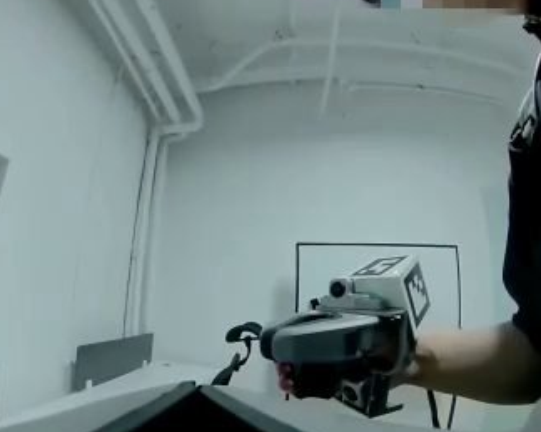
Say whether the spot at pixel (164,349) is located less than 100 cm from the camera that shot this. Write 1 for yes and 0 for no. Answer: 0
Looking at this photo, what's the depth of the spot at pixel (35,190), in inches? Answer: 32.0 in
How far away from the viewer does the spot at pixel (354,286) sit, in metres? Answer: 0.276 m
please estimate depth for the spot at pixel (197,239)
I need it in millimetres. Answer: 2067 mm
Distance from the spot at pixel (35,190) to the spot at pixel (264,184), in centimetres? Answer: 174.7 cm
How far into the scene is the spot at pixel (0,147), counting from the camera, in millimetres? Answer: 634 mm
